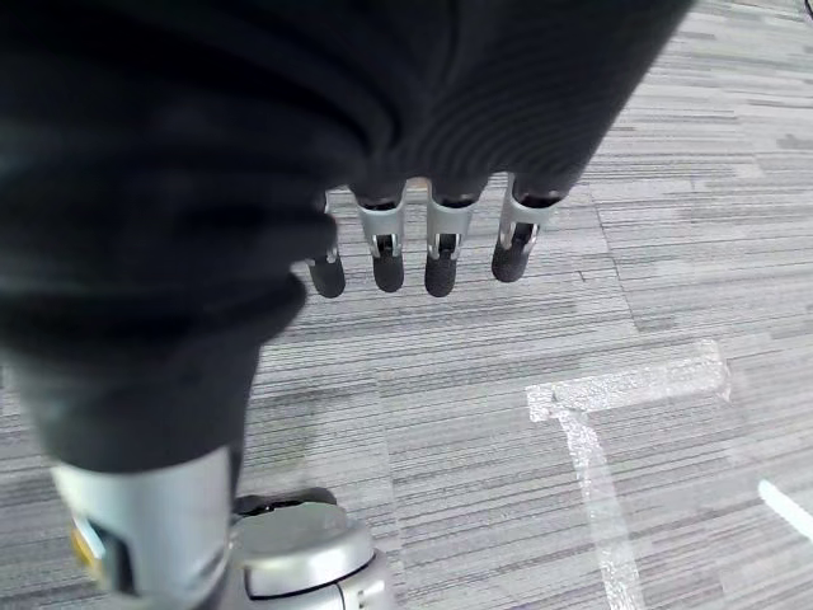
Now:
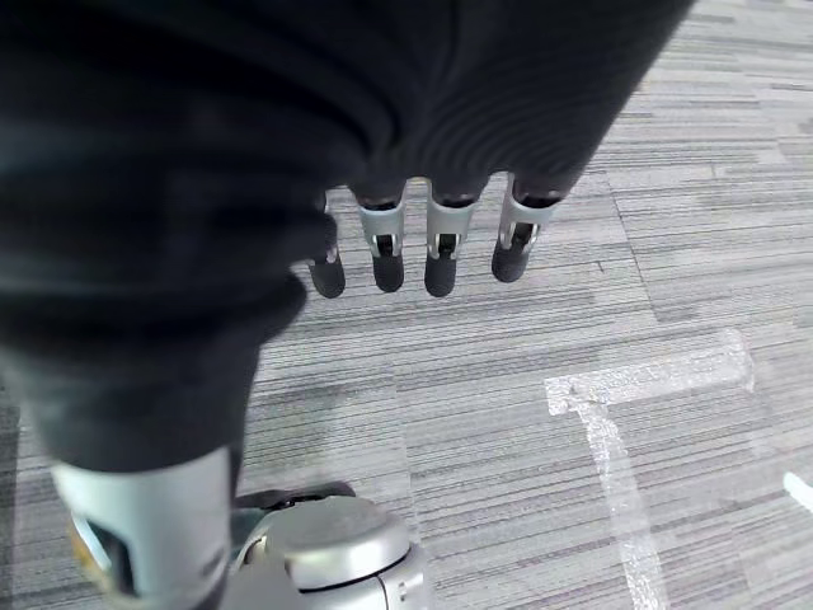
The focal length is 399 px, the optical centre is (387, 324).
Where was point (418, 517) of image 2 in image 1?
[399, 523]
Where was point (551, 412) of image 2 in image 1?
[533, 419]
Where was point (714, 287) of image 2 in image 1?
[692, 298]
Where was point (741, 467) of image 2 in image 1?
[717, 474]
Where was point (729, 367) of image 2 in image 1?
[706, 377]
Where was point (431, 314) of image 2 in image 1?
[416, 320]
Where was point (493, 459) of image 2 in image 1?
[474, 465]
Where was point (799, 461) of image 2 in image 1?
[773, 470]
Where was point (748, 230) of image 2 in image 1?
[726, 243]
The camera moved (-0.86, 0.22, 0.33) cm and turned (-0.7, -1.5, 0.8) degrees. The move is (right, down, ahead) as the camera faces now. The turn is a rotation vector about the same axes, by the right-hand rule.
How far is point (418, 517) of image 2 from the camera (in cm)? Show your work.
Same point in image 1: (399, 523)
Lens distortion: small
Corrected for the turn = (399, 523) rotated by (0.7, 1.5, -0.8) degrees = (412, 517)
Shift in x = 412 − 418 = -6 px, too small to triangulate
Estimated depth ≈ 54.5 cm
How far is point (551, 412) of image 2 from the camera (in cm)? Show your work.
Same point in image 1: (533, 419)
Lens distortion: small
Corrected for the turn = (533, 419) rotated by (0.7, 1.5, -0.8) degrees = (546, 413)
Shift in x = 546 − 551 = -5 px, too small to triangulate
Estimated depth ≈ 62.3 cm
